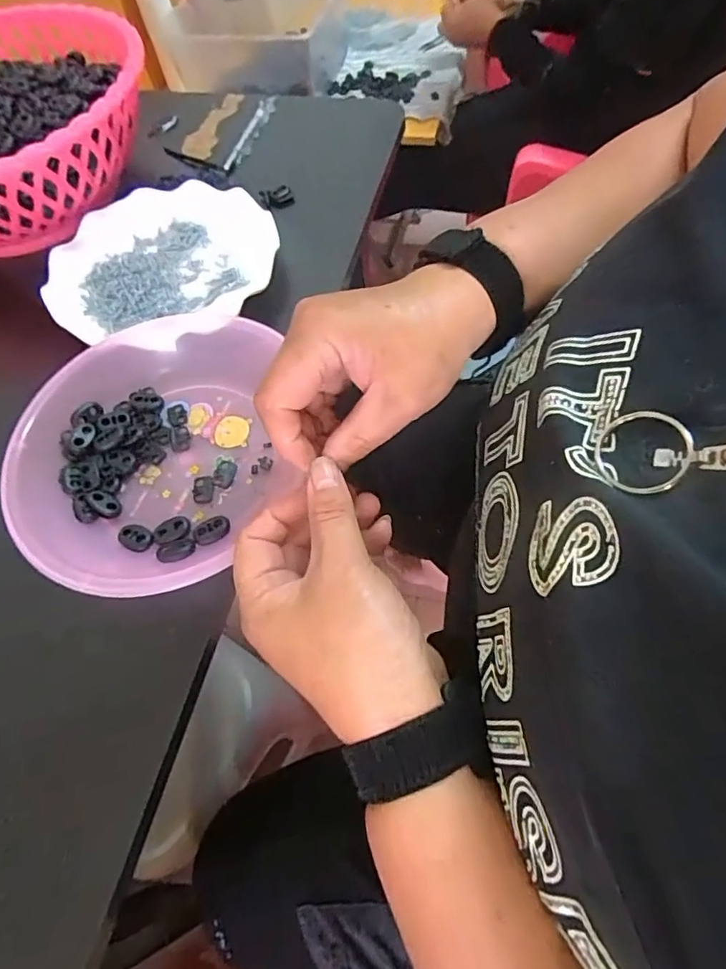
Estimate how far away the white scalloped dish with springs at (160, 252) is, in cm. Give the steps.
Opposite edges: (40, 287), (279, 237)
Physical size ≈ 20.6 cm
Size in pixels = √((279 − 40)² + (287 − 237)²) = 244 px
Focal length ≈ 550 px
Distance from the camera = focal length × physical size ÷ size in pixels = 550 × 20.6 ÷ 244 = 46.4 cm
